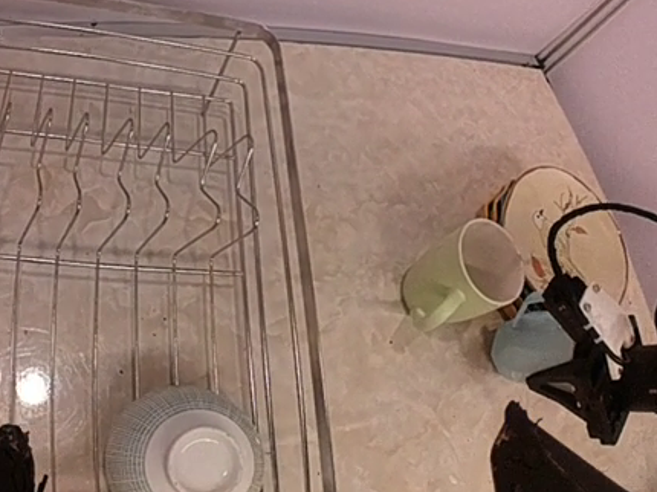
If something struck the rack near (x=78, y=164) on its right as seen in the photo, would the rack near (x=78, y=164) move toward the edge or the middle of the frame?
the edge
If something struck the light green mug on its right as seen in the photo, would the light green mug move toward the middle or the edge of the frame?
the middle
